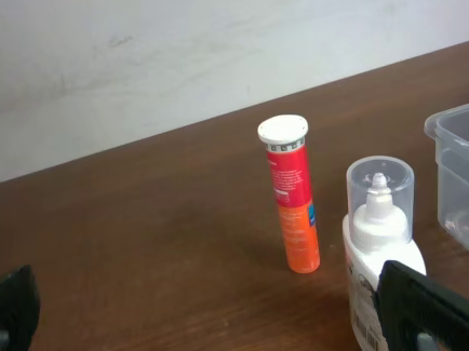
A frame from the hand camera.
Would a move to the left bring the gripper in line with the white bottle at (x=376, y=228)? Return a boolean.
False
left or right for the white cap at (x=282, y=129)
Right.
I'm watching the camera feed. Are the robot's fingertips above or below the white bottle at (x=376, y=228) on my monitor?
Below.
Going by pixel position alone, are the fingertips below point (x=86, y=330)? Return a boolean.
False.
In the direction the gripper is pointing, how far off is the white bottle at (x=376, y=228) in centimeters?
7.3 centimetres.
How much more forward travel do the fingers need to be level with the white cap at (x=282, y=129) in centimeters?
15.4 centimetres.
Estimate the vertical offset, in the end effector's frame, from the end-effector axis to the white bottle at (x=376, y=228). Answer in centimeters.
Down 3.8 centimetres.
